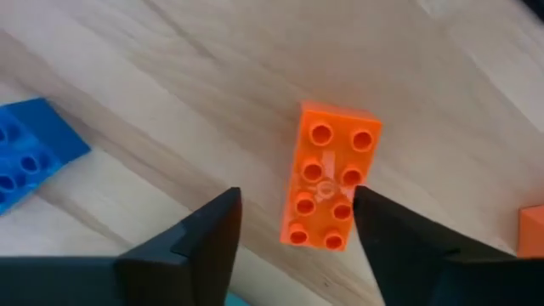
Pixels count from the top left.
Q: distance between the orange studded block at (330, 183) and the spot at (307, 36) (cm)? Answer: 6.6 centimeters
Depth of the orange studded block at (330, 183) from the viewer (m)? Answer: 0.124 meters
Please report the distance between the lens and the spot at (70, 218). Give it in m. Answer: 0.160 meters
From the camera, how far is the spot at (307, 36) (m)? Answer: 0.121 meters
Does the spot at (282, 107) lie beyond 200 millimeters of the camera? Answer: no
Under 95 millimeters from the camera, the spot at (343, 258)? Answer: no
